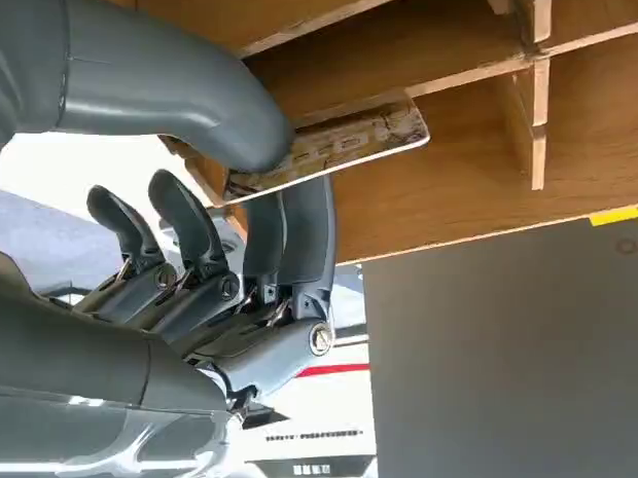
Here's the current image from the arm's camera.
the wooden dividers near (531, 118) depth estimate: 13 cm.
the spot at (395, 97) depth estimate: 13 cm.
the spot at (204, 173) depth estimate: 14 cm.
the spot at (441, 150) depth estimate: 17 cm.
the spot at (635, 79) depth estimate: 16 cm.
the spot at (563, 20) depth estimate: 12 cm.
